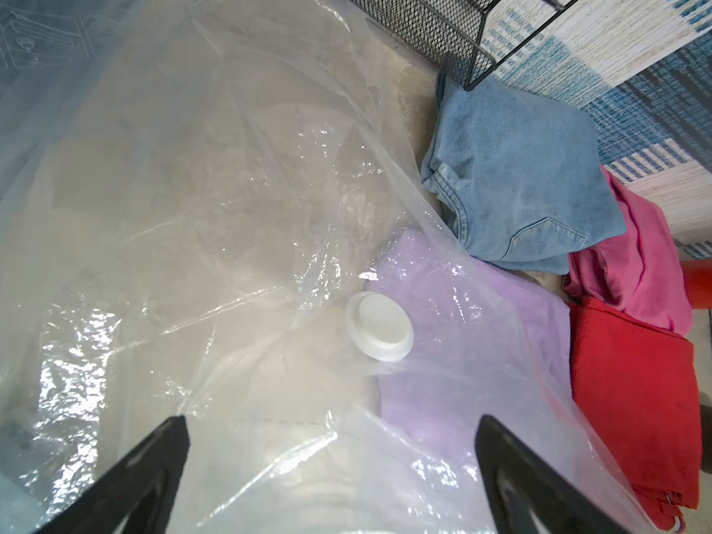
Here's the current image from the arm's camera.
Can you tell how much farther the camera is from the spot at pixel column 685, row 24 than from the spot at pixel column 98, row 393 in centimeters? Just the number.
13.9
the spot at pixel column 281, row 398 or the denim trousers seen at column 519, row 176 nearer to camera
spot at pixel column 281, row 398
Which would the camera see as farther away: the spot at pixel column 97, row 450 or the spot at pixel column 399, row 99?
spot at pixel column 399, row 99
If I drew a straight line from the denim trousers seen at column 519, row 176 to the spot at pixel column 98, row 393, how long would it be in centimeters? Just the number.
47.8
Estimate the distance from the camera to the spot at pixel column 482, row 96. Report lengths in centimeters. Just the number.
36.6
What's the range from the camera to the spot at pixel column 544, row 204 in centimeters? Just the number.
39.2
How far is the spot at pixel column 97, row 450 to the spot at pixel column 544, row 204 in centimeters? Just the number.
51.4
